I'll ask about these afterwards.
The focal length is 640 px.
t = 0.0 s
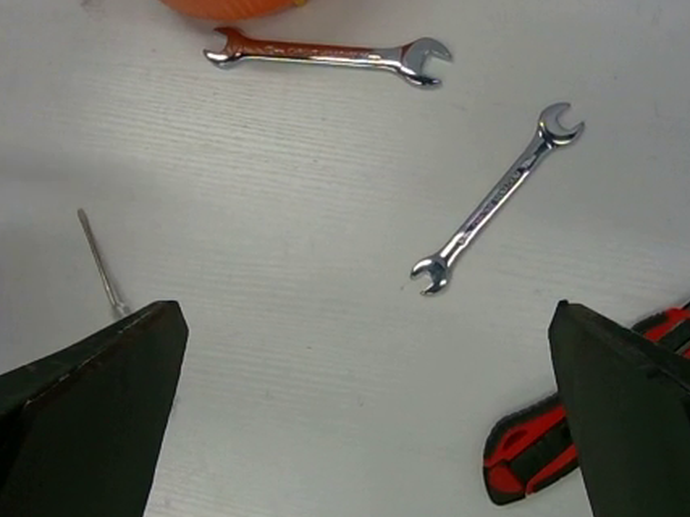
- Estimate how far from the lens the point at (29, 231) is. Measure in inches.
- Around 15.7 in
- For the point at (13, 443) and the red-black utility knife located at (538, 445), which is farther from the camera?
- The red-black utility knife located at (538, 445)
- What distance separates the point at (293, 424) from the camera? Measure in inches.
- Around 14.4 in
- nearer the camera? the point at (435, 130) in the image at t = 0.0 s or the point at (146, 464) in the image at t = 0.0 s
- The point at (146, 464) in the image at t = 0.0 s
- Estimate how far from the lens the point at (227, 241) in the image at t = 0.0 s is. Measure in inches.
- Around 15.0 in
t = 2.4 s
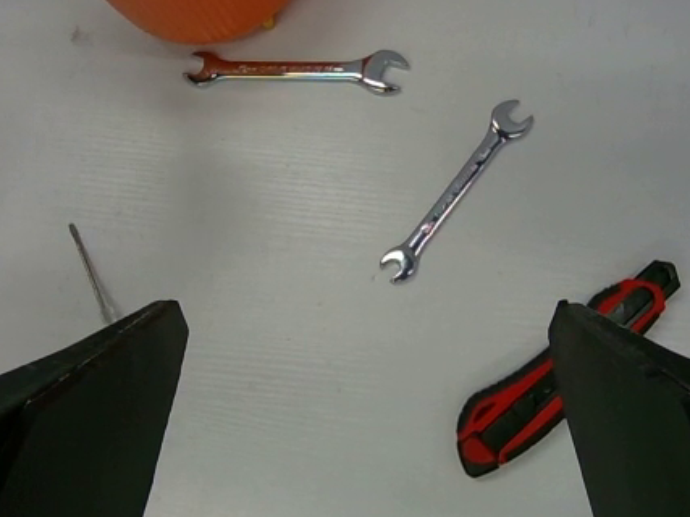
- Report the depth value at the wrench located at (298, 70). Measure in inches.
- Around 16.2 in
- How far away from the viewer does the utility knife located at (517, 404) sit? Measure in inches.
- Around 13.6 in
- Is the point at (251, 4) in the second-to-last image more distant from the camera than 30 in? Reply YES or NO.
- NO
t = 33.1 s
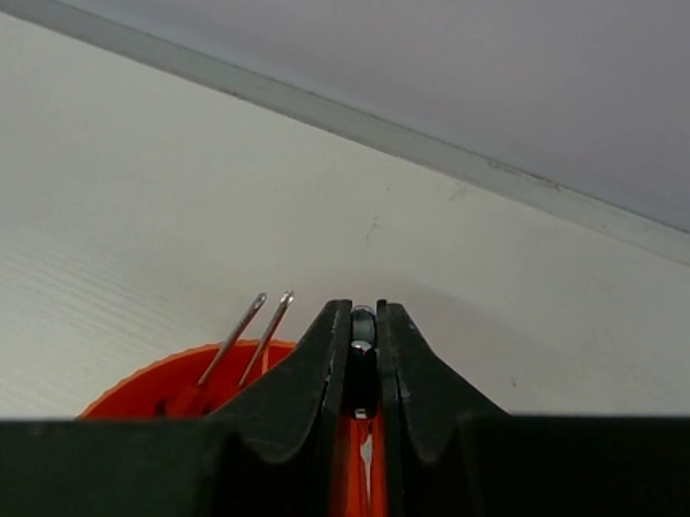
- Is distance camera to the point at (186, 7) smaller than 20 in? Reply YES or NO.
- YES
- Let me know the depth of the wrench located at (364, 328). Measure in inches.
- Around 4.9 in
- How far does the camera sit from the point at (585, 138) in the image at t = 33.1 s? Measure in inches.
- Around 11.9 in
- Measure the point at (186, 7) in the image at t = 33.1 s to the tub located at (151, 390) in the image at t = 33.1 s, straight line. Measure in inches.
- Around 8.3 in
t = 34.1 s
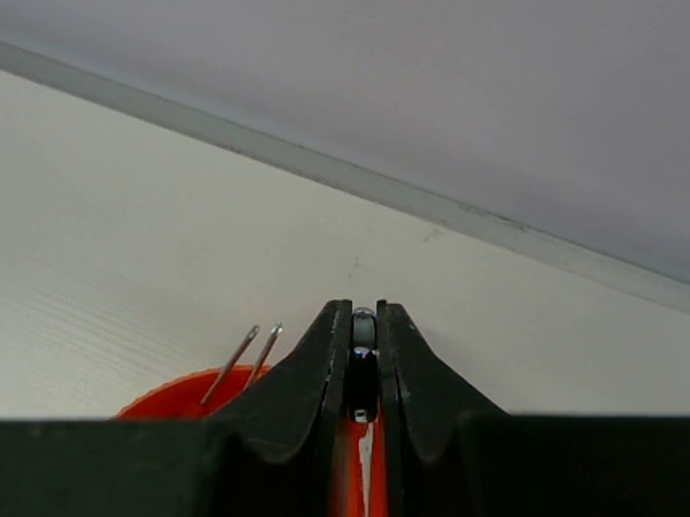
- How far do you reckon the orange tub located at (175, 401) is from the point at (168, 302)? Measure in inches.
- Around 4.5 in
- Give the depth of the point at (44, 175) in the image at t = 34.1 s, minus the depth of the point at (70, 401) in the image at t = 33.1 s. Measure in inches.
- 3.4 in
